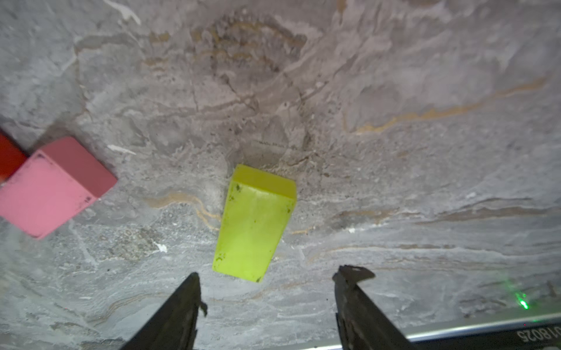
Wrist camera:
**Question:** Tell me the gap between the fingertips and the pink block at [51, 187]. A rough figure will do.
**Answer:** 11 cm

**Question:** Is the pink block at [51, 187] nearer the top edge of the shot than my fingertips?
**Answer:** yes

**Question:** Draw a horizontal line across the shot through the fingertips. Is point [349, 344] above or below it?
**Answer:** below

